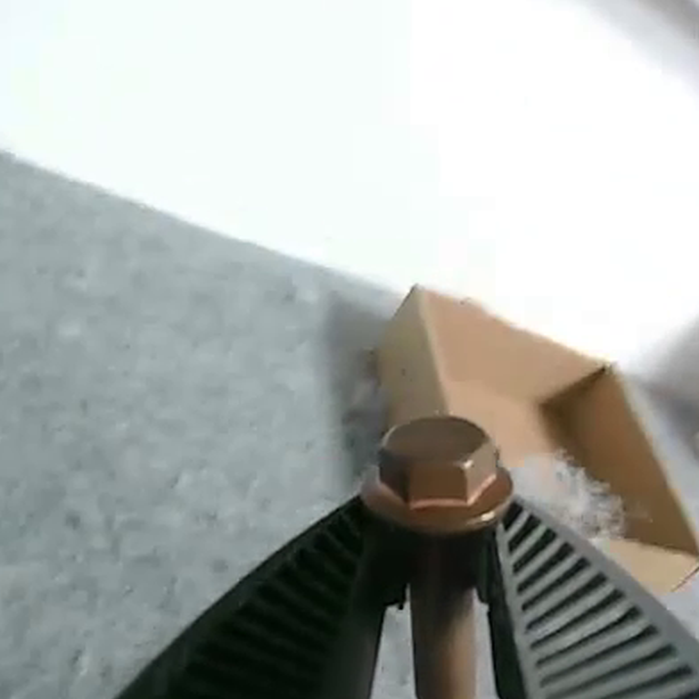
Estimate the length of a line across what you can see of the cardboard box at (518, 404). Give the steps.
Physical size ≈ 18.8 cm
Edge pixels: (391, 322), (685, 512)
Size in pixels = √((685 − 391)² + (512 − 322)²) = 350 px
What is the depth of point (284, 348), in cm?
41.7
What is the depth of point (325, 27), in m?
0.40
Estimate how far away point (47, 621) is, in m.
0.25
